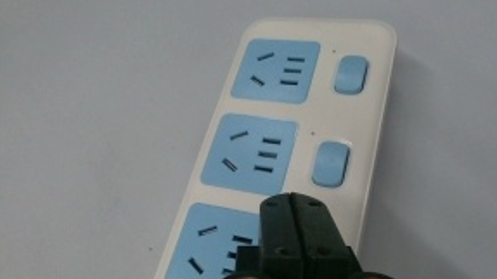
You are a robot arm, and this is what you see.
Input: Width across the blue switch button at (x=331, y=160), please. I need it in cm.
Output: The blue switch button at (x=331, y=160) is approximately 1.1 centimetres in width.
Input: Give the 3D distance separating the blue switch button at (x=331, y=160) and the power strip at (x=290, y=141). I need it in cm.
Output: distance from the blue switch button at (x=331, y=160) to the power strip at (x=290, y=141) is roughly 1.8 centimetres
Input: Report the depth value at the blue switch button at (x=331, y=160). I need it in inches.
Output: The estimated depth of the blue switch button at (x=331, y=160) from the camera is 5.4 inches.
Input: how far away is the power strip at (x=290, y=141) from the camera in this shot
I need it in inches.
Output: In camera coordinates, the power strip at (x=290, y=141) has a depth of 5.7 inches.
